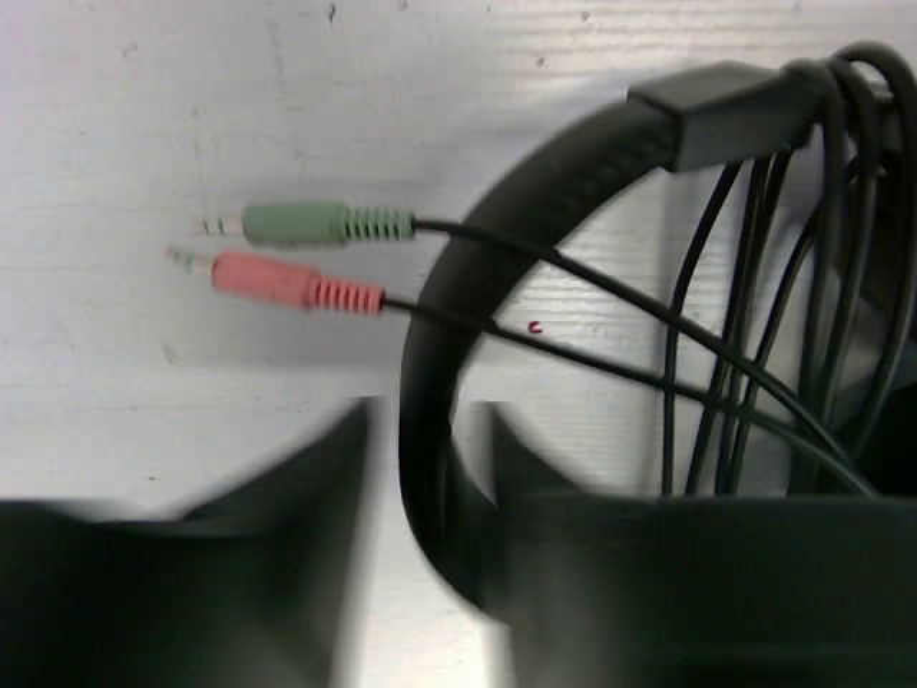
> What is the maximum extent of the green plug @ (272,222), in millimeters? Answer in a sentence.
The longest visible dimension of the green plug @ (272,222) is 46 mm.
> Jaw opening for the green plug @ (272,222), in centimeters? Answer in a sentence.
The green plug @ (272,222) has a width of 1.1 cm.
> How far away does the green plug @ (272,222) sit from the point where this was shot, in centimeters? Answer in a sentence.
Along the camera's viewing axis, the green plug @ (272,222) is 15.3 cm out.
